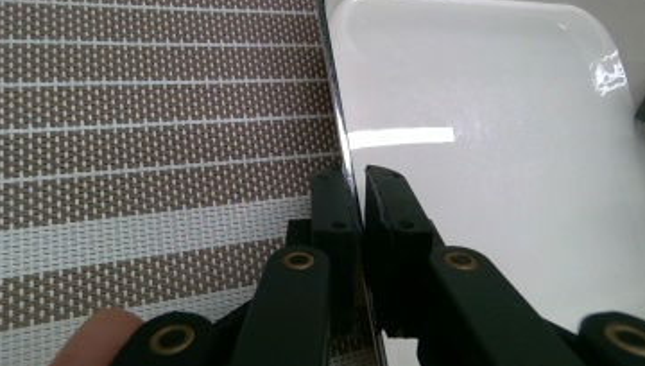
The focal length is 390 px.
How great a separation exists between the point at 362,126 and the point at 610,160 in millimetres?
113

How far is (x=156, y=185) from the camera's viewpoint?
0.344 ft

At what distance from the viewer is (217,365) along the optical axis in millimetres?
60

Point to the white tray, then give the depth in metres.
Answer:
[497,142], 0.137 metres

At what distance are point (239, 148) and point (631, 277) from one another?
0.147m

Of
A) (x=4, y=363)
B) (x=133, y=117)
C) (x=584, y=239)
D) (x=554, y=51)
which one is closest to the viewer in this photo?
(x=4, y=363)

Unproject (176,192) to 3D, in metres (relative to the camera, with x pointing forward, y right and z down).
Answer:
(0.106, -0.040, 0.003)

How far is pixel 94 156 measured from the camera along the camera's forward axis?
102 millimetres

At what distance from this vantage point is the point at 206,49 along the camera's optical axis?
120 mm

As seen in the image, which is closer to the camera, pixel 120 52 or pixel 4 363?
pixel 4 363

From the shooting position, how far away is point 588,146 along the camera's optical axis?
15.5 cm

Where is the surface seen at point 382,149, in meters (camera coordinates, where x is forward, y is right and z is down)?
(0.115, 0.018, -0.010)

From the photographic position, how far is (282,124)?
0.396ft

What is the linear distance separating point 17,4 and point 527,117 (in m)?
0.169

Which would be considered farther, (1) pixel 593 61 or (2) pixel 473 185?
(1) pixel 593 61

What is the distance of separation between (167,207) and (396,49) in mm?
87

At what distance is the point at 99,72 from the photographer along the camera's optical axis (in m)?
0.108

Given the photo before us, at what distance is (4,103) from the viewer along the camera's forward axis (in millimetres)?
98
